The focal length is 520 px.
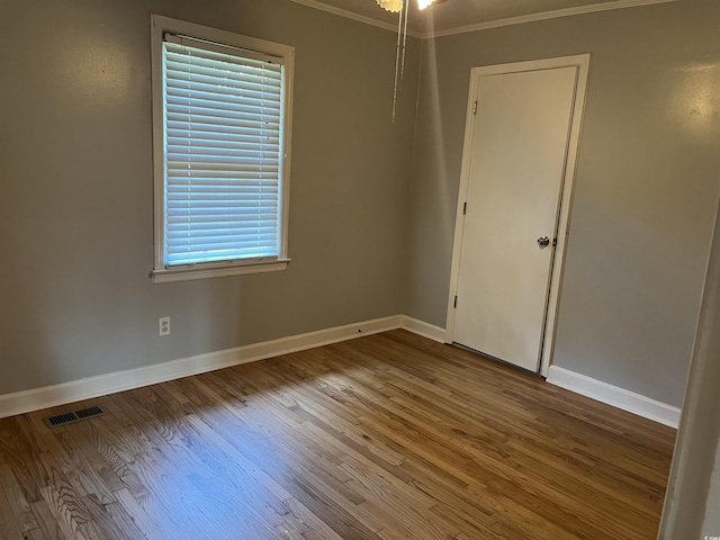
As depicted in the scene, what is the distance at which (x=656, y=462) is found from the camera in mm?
2705

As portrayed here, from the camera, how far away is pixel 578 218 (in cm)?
340

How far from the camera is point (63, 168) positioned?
2715 mm

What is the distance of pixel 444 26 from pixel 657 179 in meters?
1.93

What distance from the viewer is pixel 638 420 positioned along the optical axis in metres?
3.17

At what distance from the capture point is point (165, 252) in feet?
10.3

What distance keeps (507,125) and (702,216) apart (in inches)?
55.0

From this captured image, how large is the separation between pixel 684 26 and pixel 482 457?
2.60 meters

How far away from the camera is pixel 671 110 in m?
2.96

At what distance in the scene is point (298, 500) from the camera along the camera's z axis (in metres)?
2.23

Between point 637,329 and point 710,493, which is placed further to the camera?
point 637,329

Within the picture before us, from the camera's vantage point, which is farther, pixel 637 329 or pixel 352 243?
pixel 352 243

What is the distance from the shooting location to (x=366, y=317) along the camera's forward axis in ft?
14.5

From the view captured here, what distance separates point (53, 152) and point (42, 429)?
4.63 ft

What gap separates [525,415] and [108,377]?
2.50 m

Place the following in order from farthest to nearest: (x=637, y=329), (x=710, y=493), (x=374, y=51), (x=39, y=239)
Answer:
(x=374, y=51) > (x=637, y=329) > (x=39, y=239) > (x=710, y=493)

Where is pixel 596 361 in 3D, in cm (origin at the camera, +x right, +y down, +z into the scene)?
(155, 60, 341)

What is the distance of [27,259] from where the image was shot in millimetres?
2688

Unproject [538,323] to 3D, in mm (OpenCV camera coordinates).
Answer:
(1261, 378, 3686)

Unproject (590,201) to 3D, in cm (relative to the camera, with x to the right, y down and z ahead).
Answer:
(147, -44, 334)

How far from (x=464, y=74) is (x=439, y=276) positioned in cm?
159

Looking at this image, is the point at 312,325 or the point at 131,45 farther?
the point at 312,325

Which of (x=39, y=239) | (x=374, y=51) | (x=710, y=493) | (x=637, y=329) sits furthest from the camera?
(x=374, y=51)
